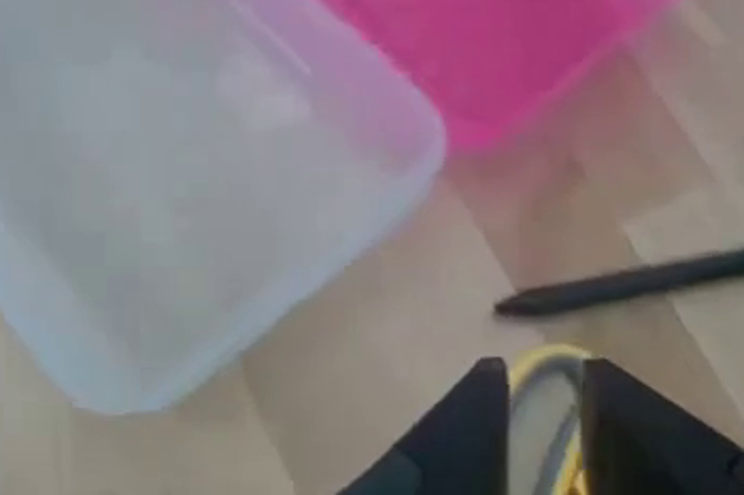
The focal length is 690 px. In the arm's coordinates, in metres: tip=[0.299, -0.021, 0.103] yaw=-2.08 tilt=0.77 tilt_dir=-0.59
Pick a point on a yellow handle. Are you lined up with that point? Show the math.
Yellow handle: pixel (543, 466)
Where the gripper would land if lowered vertically: (482, 479)
Gap right in the picture ≈ 0.020 m
Gap up in the picture ≈ 0.004 m
Picture right, in the arm's axes = (cos(yaw), sin(yaw)) = (cos(-2.08), sin(-2.08)) = (-0.487, -0.873)
Picture up, in the arm's axes = (-sin(yaw), cos(yaw)) = (0.873, -0.487)
Move = gap right * picture right + gap up * picture up = 0.020 * (-0.487, -0.873) + 0.004 * (0.873, -0.487) = (-0.006, -0.019) m
New position = tip + move = (0.299, -0.021) + (-0.006, -0.019) = (0.293, -0.040) m
Distance to move = sqrt((-0.006)^2 + (-0.019)^2) = 0.01992 m
Lined up (within 0.02 m)? 0.01992 < 0.02, so yes
